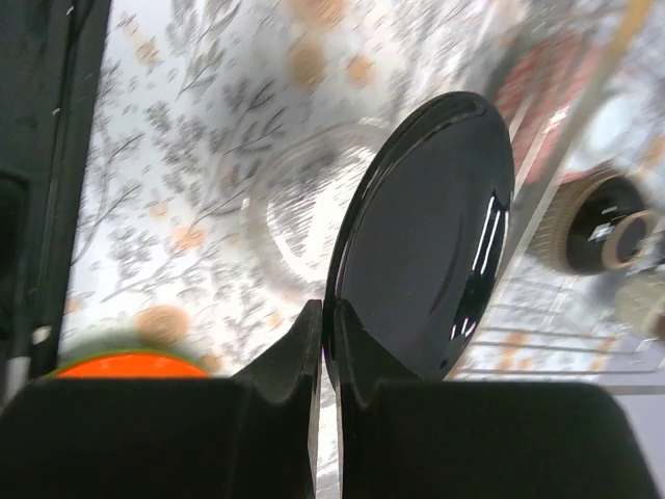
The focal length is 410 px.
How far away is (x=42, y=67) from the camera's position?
0.22 meters

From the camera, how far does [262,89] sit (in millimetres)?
268

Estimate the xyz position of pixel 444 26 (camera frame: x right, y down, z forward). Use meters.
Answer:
(0.081, -0.166, 0.295)

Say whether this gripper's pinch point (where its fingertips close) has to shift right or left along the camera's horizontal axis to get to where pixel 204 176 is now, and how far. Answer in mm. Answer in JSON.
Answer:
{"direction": "left", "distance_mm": 86}

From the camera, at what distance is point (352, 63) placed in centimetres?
28.2

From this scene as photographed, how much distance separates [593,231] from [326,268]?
0.23 metres

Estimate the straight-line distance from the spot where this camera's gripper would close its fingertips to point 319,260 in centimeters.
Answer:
19.4

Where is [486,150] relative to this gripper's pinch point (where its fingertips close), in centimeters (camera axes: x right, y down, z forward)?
(7.3, -6.7, 3.9)

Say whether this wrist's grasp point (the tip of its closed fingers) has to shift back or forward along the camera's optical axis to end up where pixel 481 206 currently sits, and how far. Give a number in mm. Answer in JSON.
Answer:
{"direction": "forward", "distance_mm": 57}

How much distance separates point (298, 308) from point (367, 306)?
20.0 cm

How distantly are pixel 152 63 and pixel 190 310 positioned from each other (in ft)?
0.57

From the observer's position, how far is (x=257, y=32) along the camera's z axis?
25.2 centimetres

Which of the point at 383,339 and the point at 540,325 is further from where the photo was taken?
the point at 540,325

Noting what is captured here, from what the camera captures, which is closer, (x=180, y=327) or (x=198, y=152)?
(x=198, y=152)

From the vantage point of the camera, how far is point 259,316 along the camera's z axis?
0.34 meters

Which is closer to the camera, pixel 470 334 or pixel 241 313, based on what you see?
pixel 470 334

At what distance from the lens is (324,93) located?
28.4 centimetres

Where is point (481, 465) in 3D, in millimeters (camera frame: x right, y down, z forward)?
(11, 15, 30)

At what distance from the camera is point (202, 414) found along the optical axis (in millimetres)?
32

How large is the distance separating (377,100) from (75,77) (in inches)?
7.62

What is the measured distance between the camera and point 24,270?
26.0 centimetres

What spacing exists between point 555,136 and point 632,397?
524 millimetres

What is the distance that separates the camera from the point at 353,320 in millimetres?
116

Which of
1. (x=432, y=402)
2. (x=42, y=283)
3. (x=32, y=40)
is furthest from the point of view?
(x=42, y=283)

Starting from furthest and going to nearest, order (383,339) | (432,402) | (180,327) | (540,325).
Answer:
(540,325) → (180,327) → (383,339) → (432,402)

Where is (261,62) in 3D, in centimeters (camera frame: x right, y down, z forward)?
(-4.6, -12.3, 26.1)

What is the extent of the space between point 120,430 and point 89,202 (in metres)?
0.27
